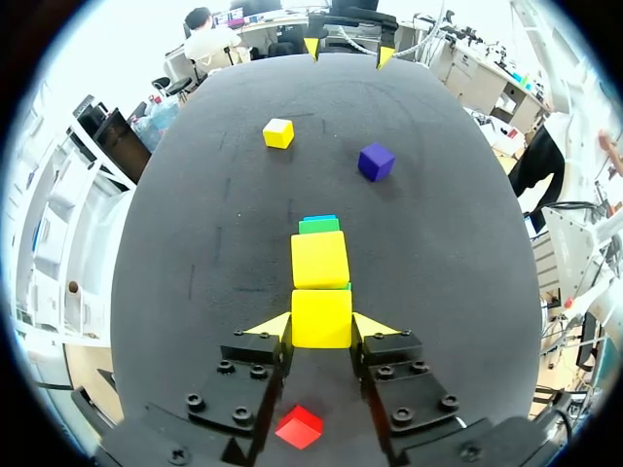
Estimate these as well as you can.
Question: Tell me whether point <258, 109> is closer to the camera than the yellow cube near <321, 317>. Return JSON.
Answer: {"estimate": false}

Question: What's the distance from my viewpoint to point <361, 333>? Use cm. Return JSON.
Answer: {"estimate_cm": 8.4}

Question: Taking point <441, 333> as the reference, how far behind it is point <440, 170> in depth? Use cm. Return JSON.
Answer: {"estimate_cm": 7.6}

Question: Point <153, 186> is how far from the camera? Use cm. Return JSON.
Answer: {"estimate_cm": 25.4}

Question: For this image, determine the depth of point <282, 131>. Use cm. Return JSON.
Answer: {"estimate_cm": 23.7}

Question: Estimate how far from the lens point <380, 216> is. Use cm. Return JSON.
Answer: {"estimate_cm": 22.3}

